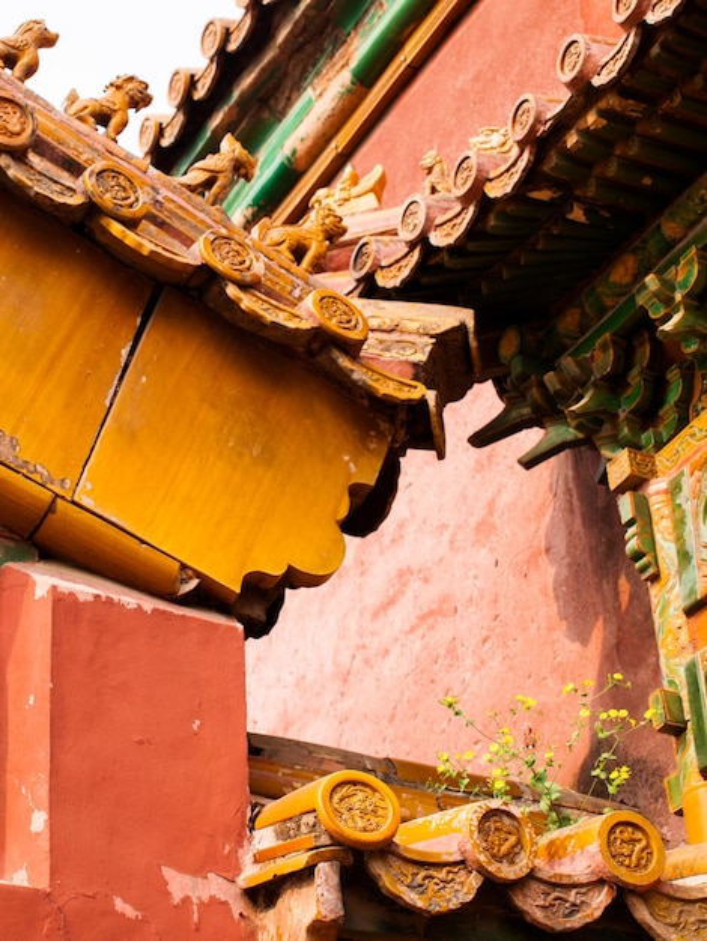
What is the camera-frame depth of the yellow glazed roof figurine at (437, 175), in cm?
557.0
